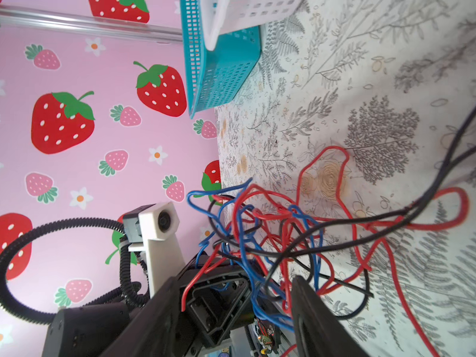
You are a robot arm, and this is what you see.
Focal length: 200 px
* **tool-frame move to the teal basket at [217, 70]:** left: 0.9 in / up: 3.2 in / forward: 11.4 in
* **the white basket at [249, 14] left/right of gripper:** right
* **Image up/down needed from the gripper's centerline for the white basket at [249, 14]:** up
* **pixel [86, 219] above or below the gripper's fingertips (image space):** above
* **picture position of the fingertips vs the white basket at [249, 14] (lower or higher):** lower
